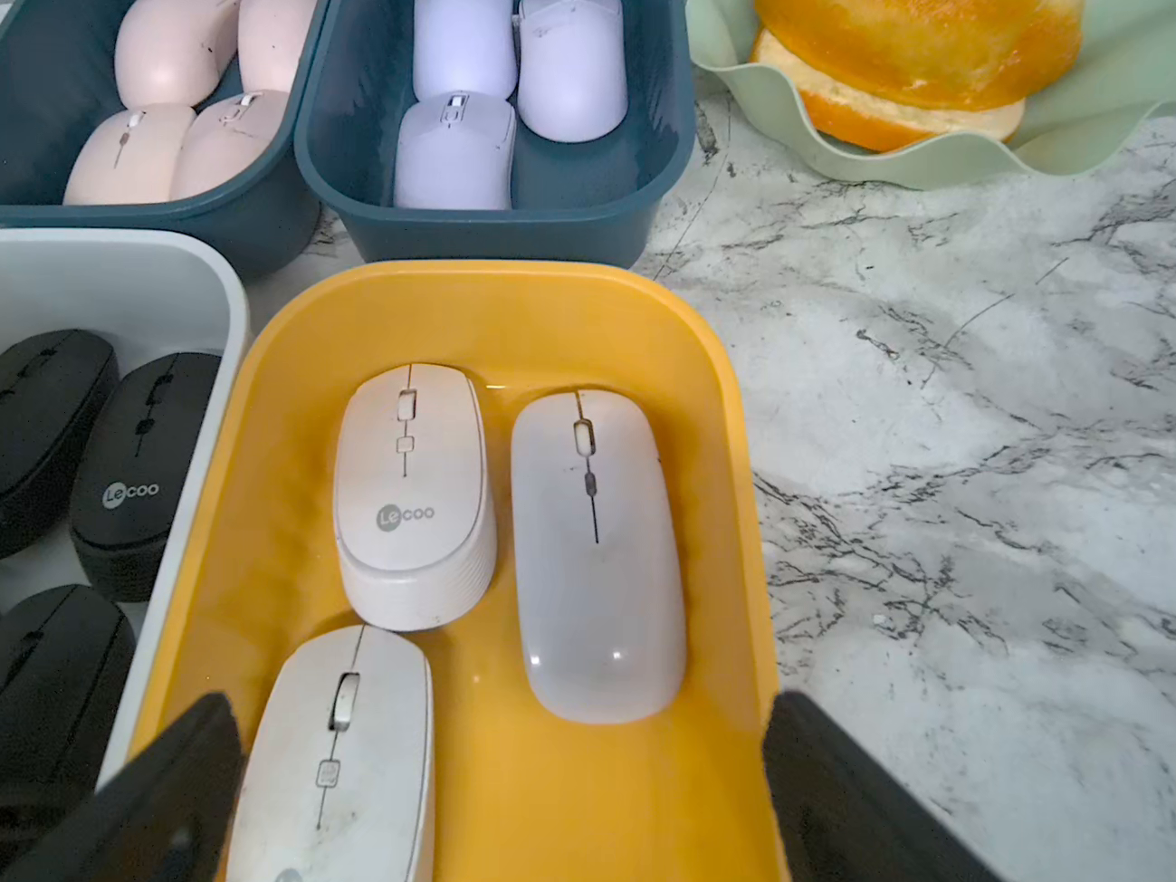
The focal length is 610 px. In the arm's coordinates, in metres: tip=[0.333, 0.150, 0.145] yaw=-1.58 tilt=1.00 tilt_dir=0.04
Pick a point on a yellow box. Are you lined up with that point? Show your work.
Yellow box: pixel (604, 829)
Spot straight below the gripper: (539, 760)
Offset right in the picture ~ 0.020 m
Offset up in the picture ~ -0.018 m
Picture right, in the arm's axes = (cos(yaw), sin(yaw)) = (cos(-1.58), sin(-1.58)) = (-0.009, -1.000)
Picture up, in the arm's axes = (-sin(yaw), cos(yaw)) = (1.000, -0.009)
Move = offset right * picture right + offset up * picture up = 0.020 * (-0.009, -1.000) + (-0.018) * (1.000, -0.009) = (-0.018, -0.020) m
New position = tip + move = (0.333, 0.150) + (-0.018, -0.020) = (0.315, 0.130) m
Distance to move = sqrt((-0.018)**2 + (-0.020)**2) = 0.027 m
Lined up (within 0.02 m)? 0.027 >= 0.02, so no
